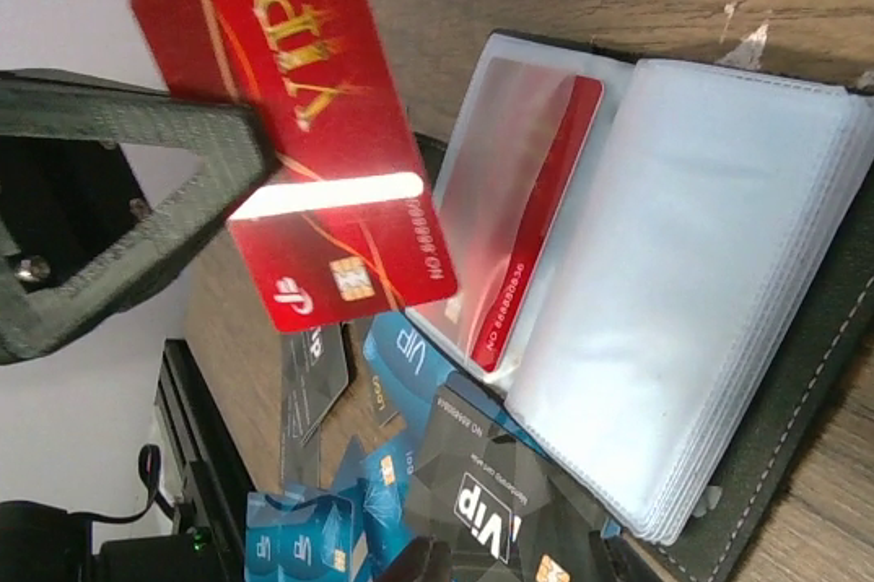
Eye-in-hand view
Hey, quick one: is the dark card located at 495,542 or the holder located at 705,262 farther from the gripper's fingertips? -> the dark card
Judging by the photo, is the held card located at 297,134 more to the left or more to the right than the dark card located at 495,542? -> left
What's the vertical direction in the image for the gripper to retreat from the held card located at 297,134? -> down
